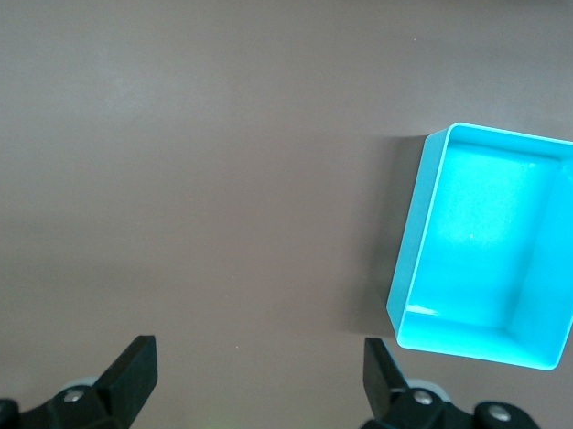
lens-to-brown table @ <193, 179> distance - 56.6 cm
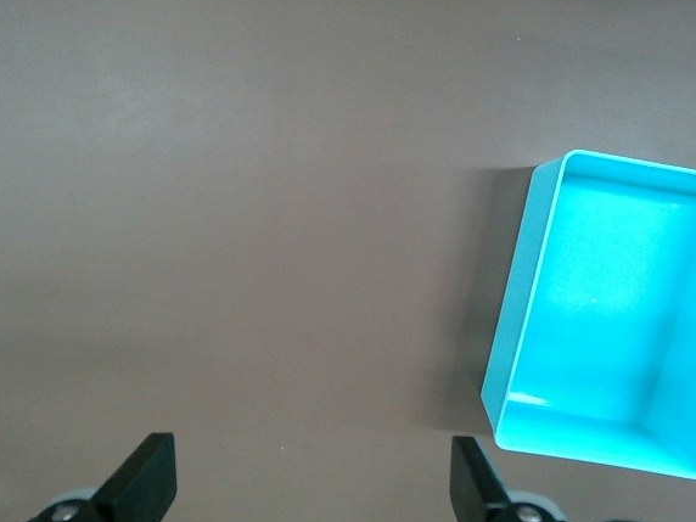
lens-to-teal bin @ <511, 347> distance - 49.6 cm
